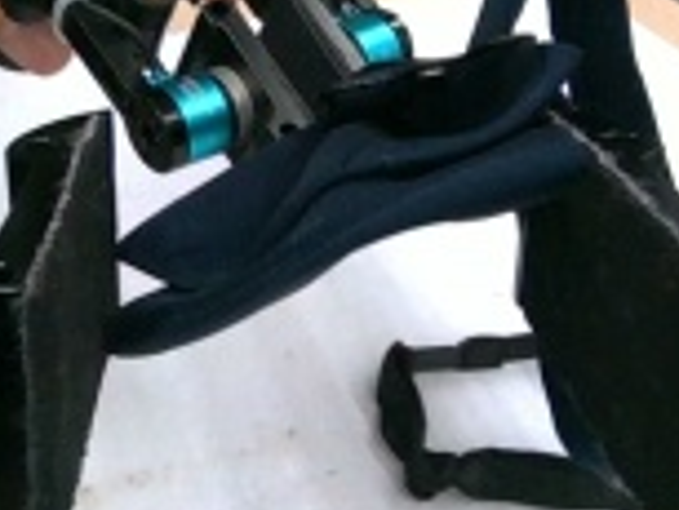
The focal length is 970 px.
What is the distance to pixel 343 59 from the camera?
0.172 meters

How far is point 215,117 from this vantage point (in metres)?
0.163

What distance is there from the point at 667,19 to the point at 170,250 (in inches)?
22.86

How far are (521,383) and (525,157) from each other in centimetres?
26.1

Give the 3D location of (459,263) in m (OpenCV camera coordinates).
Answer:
(0.047, 0.003, 0.406)

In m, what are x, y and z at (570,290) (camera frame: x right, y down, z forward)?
(0.021, 0.003, 0.096)

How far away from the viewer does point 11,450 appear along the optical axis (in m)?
0.076

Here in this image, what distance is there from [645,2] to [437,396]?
39.9 cm

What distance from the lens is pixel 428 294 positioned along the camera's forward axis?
391 millimetres

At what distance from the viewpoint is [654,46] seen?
1.833 feet

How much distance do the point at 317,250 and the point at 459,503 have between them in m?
0.235

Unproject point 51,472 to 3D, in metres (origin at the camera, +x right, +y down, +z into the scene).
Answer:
(-0.024, 0.018, 0.081)

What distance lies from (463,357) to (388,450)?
4.4cm

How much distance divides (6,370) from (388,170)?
5.0 centimetres

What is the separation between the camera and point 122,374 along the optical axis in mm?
352

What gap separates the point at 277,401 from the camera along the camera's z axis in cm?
34.4

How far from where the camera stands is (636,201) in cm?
8.2

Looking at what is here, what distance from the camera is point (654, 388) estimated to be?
83mm
